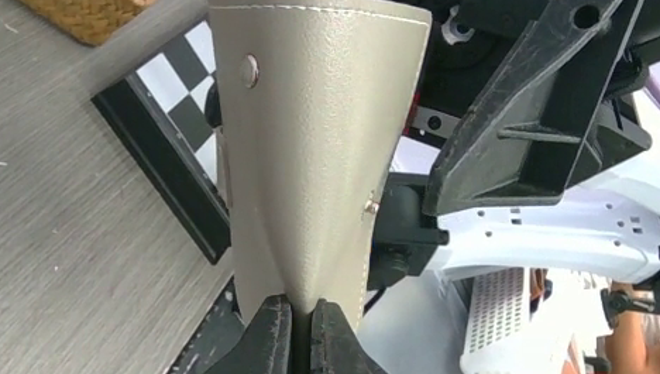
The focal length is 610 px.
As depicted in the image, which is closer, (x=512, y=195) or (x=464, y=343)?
(x=512, y=195)

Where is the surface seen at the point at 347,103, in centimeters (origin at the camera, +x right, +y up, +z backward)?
(0.4, 1.7, -12.9)

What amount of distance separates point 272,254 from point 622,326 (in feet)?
5.505

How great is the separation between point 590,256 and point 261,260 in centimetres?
42.6

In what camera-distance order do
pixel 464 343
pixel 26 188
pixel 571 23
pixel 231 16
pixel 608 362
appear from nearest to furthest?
pixel 231 16
pixel 571 23
pixel 26 188
pixel 464 343
pixel 608 362

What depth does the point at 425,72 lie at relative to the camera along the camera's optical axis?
0.852 ft

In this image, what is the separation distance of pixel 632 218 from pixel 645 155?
141 mm

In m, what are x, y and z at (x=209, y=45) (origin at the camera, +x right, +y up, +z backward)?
(-0.100, 0.115, -0.508)

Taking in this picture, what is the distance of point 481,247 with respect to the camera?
49.5cm

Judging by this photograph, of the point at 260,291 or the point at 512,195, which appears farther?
the point at 512,195

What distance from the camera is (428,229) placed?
1.612ft

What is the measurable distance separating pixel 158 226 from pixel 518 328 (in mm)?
534

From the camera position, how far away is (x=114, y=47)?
46.8 cm

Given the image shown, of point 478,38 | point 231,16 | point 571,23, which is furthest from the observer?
point 478,38

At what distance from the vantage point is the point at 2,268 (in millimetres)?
339

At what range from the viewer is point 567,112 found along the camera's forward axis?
0.216m

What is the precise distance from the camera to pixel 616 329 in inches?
62.56

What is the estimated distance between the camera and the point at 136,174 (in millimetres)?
448

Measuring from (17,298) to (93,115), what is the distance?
0.146 m

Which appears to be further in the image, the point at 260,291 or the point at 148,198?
the point at 148,198

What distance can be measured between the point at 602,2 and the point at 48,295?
0.327 metres

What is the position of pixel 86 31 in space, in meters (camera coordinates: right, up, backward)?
(-0.170, 0.107, -0.425)

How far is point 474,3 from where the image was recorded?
0.234m
